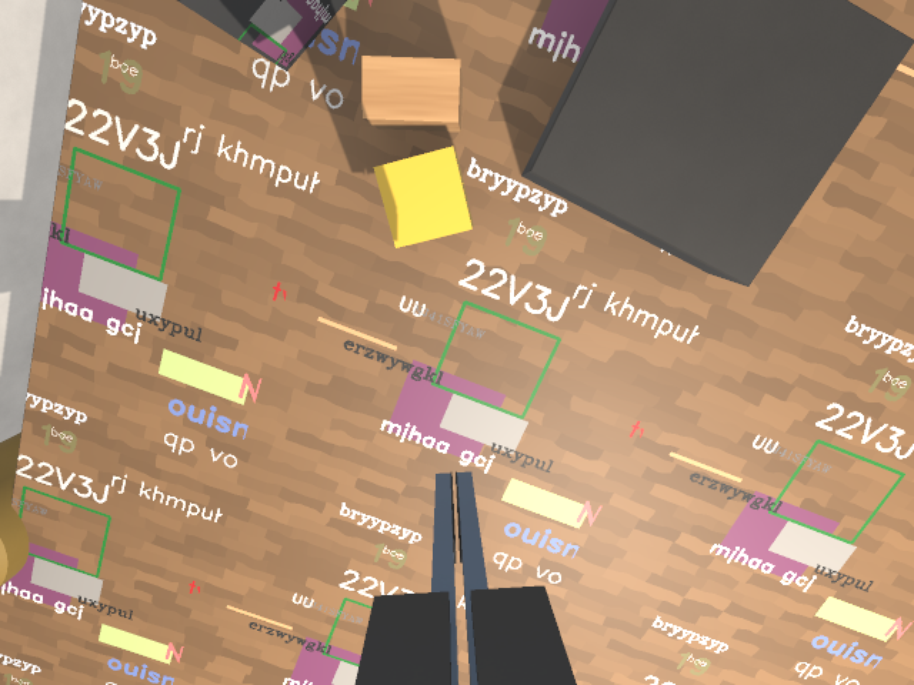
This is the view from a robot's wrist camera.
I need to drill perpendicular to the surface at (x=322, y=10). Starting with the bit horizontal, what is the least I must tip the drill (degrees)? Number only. 0
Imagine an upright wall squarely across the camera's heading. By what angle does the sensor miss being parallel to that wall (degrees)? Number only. 73
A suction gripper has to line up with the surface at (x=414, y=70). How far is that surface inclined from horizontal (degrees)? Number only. 0
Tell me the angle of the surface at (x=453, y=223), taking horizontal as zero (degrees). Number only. 0
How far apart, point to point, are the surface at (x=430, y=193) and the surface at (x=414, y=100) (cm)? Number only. 4.2
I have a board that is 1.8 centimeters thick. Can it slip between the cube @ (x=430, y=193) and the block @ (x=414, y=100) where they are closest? No
